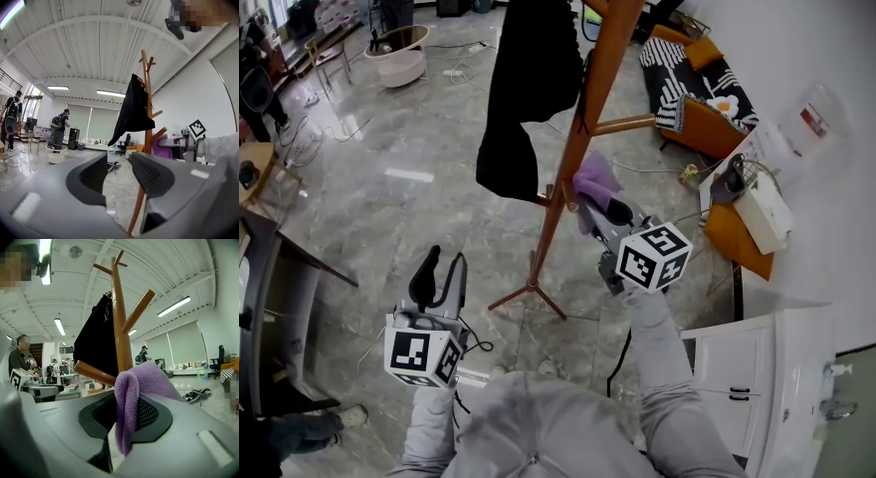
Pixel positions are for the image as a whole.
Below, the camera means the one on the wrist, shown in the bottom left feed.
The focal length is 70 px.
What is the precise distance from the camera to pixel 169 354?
329.5 cm

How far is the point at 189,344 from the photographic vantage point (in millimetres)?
2277

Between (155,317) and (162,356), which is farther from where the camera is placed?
(162,356)

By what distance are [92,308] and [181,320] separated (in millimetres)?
3809

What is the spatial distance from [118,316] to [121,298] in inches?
2.48

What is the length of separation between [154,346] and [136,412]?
4662 millimetres

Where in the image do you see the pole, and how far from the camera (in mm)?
[121,327], 138 mm

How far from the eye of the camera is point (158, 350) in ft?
12.69

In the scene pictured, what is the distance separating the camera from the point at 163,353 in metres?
3.58

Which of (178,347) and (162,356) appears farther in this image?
(162,356)

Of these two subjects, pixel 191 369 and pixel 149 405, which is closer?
pixel 149 405

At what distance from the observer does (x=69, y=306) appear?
159.0 centimetres

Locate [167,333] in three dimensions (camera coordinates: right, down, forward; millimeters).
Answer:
(2622, -1375, 3204)

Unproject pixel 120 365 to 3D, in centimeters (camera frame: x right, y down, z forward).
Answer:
(0.2, 1.3, 13.5)

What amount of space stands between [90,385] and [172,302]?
372.2cm

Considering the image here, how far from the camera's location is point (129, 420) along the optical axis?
0.248 feet

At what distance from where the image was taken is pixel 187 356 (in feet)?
8.02

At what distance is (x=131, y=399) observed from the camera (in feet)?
0.26

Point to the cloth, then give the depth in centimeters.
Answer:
[134, 399], 7.9 centimeters
